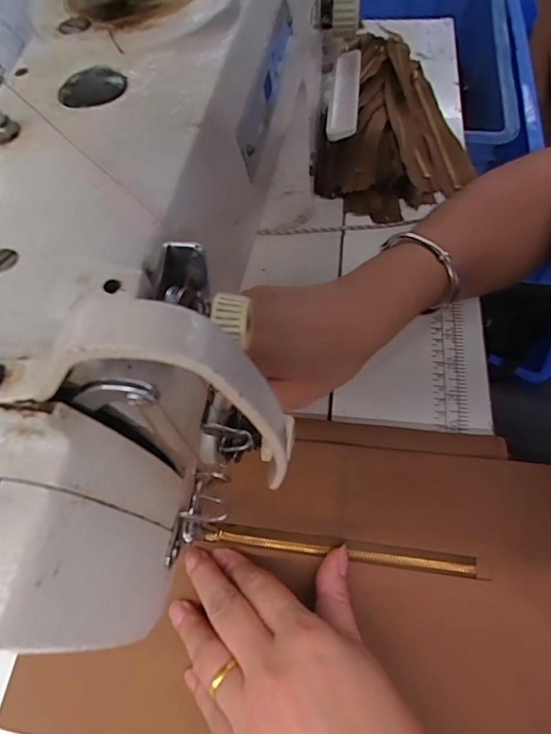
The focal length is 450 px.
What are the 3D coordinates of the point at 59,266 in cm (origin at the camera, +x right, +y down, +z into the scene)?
(-5.3, -2.5, 11.1)

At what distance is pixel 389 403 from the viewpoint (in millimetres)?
326

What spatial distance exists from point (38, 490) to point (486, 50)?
86.8 centimetres

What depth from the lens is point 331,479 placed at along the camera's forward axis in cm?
29.7

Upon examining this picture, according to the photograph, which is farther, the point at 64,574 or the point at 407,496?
the point at 407,496

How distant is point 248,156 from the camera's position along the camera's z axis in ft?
0.59

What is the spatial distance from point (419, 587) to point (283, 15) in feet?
1.02

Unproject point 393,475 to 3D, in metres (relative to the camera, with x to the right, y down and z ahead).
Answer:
(0.078, 0.071, 0.296)

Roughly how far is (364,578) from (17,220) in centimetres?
25.8

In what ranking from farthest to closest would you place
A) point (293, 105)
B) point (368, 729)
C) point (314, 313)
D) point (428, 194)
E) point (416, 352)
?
point (428, 194) → point (416, 352) → point (293, 105) → point (314, 313) → point (368, 729)

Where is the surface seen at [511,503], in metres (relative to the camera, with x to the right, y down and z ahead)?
(0.147, 0.085, 0.281)

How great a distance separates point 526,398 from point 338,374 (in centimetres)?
37.4

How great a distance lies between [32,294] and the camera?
0.353 ft

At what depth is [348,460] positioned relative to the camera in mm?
303

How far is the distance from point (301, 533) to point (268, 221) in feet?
0.84

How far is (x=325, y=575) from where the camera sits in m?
0.26

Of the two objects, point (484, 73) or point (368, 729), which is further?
point (484, 73)

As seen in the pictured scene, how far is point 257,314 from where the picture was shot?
257 millimetres

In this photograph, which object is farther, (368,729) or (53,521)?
(368,729)

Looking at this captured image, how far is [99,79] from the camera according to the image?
0.477 feet

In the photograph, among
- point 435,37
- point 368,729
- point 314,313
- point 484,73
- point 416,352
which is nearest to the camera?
point 368,729

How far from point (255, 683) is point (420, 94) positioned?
0.54 meters

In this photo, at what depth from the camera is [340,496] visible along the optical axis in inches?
11.49
